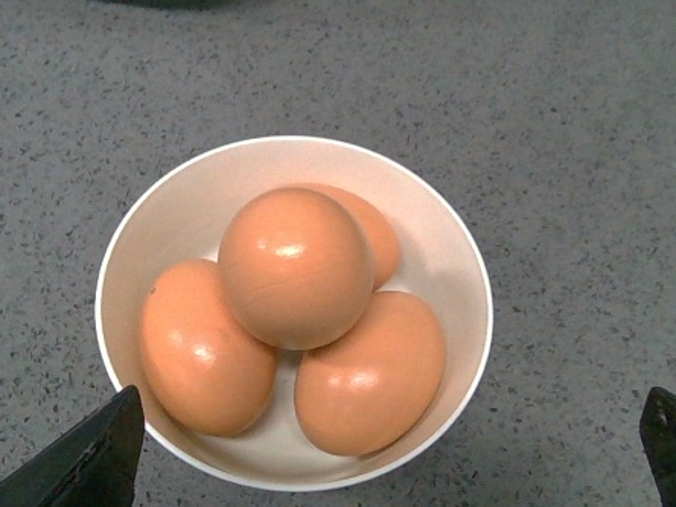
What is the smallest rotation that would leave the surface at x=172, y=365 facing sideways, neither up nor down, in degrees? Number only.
63
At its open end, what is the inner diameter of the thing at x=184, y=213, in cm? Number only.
11.4
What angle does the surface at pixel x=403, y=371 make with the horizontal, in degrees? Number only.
15
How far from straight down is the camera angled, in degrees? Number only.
33
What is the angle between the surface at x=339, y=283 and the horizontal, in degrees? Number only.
55
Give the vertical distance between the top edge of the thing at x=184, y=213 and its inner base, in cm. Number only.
3.7
